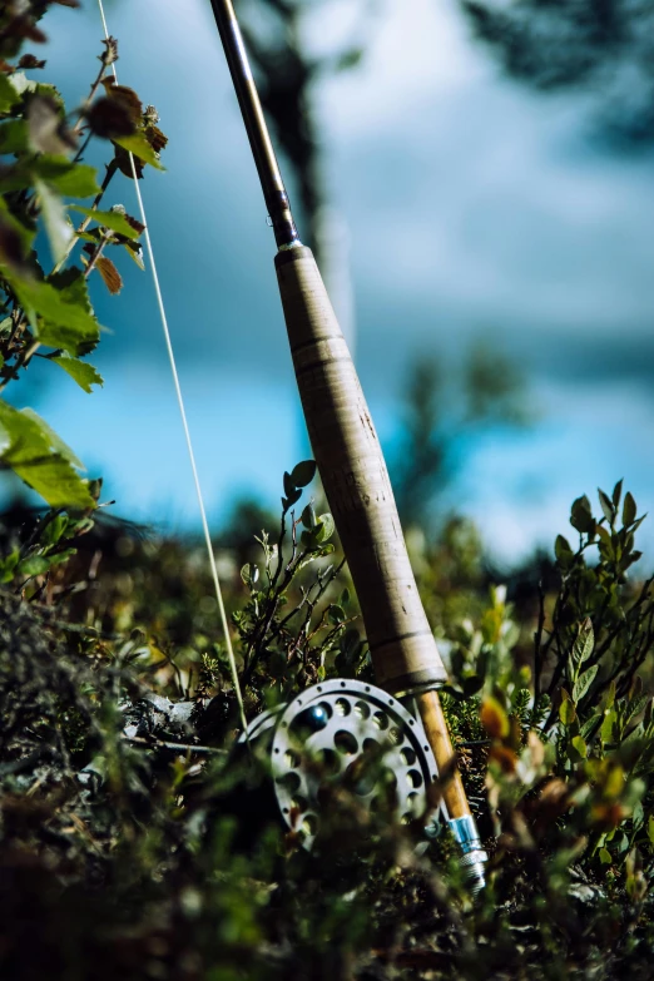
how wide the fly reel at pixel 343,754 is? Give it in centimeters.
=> roughly 7.0 centimeters
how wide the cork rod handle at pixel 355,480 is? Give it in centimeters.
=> roughly 2.7 centimeters
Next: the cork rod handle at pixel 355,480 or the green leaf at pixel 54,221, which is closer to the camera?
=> The green leaf is the nearer one.
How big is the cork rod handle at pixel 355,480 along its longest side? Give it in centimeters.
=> I make the cork rod handle at pixel 355,480 about 19.3 centimeters.
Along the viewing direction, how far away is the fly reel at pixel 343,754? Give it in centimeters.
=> Estimated at 51.7 centimeters.
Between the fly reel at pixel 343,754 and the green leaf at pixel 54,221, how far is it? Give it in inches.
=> About 8.7 inches, straight-line.
